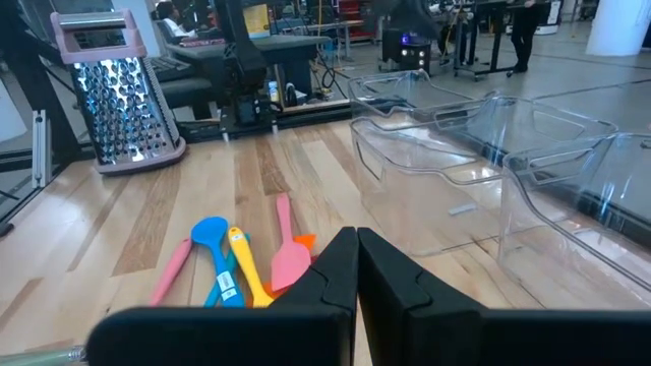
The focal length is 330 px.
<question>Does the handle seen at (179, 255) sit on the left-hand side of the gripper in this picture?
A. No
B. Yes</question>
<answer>B</answer>
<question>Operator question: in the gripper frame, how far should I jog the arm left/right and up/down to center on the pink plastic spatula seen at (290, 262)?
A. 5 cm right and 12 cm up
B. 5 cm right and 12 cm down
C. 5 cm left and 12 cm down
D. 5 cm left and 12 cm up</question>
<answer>C</answer>
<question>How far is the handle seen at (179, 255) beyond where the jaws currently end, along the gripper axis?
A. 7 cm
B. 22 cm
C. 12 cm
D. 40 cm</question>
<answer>B</answer>
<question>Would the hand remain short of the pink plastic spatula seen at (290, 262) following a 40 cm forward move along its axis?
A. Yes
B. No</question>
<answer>B</answer>
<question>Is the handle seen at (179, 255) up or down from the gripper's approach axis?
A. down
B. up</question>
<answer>A</answer>
